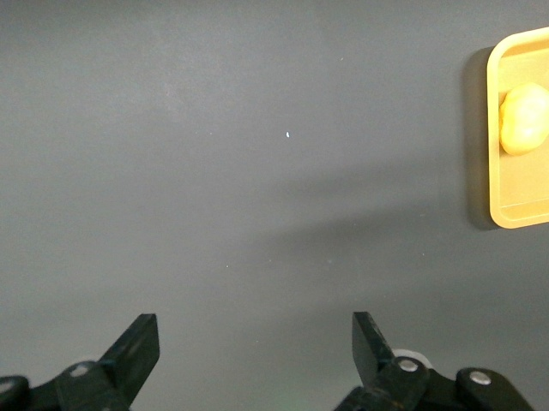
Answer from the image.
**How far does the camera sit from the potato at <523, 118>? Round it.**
It's 0.43 m away.

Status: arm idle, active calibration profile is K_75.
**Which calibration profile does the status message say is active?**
The active calibration profile is K_75.

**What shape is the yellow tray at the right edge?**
Rectangular with rounded corners

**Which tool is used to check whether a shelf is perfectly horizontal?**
A spirit level is used to check that a shelf is horizontal.

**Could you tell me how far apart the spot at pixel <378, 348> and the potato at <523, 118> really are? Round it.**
0.45 m or so.

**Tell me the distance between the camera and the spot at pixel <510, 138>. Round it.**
Close to 0.44 m.

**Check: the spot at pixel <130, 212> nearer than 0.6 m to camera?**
Yes.

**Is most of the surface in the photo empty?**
Yes, most of the surface is empty.

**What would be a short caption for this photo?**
Gripper above a grey surface

